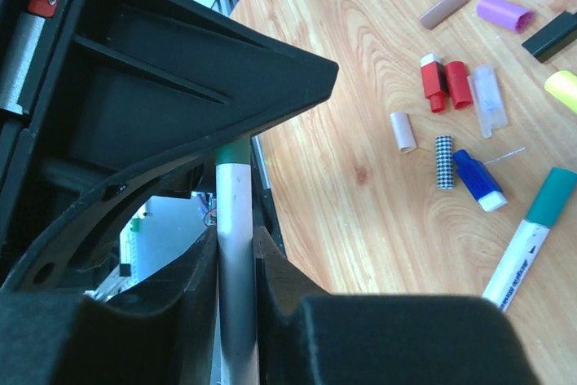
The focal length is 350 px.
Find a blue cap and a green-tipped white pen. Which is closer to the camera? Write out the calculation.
Blue cap: at (482, 184), depth ≈ 20.7 cm
Green-tipped white pen: at (232, 307), depth ≈ 11.3 cm
Depths: 11.3 < 20.7
Closer to the camera: green-tipped white pen
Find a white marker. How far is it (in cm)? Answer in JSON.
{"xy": [558, 185], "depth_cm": 17.9}
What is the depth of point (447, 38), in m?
0.246
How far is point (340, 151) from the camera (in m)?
0.318
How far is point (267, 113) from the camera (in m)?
0.114
